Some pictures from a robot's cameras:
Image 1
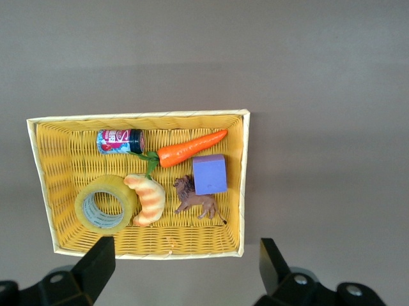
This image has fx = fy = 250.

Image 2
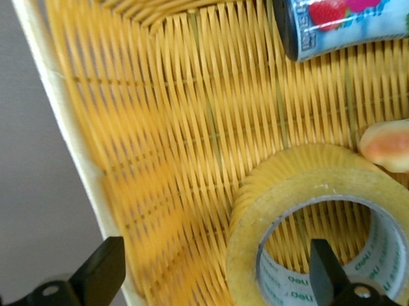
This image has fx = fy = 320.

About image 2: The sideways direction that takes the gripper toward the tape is right.
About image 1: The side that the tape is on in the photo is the left.
